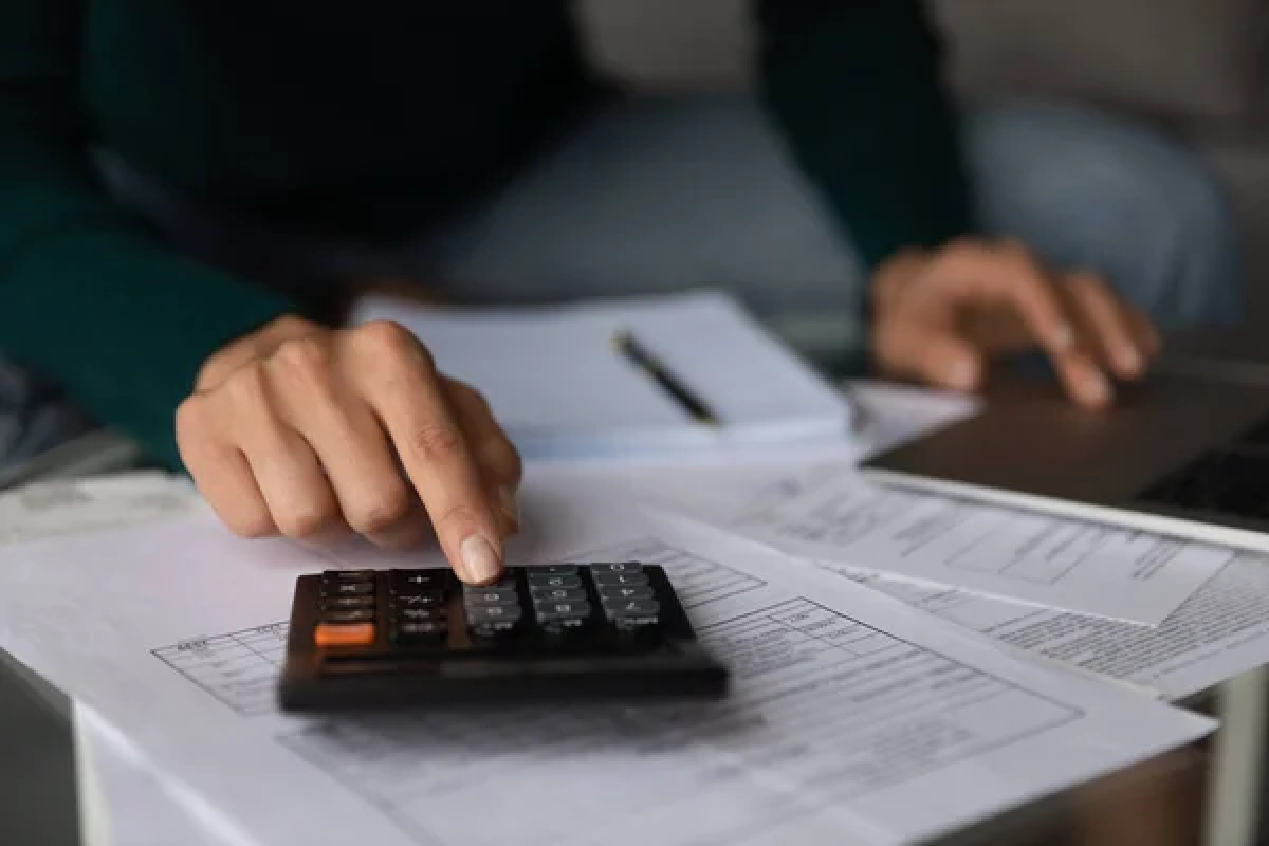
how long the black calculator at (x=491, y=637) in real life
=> About 11.2cm.
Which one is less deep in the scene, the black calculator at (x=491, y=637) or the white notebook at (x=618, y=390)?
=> The black calculator.
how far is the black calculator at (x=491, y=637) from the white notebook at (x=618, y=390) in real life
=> About 31.9cm.
